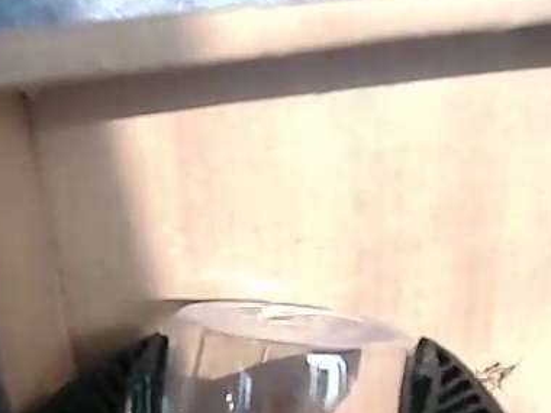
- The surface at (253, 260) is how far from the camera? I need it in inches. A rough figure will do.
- Roughly 5 in.
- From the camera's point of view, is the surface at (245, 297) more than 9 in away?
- no
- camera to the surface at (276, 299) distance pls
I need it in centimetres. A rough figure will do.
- That's 13 cm.
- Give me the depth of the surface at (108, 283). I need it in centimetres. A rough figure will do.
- 12 cm from the camera.
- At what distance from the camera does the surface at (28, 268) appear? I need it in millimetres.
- I'd estimate 107 mm.
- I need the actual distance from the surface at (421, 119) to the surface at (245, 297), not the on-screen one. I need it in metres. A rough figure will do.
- Roughly 0.05 m.
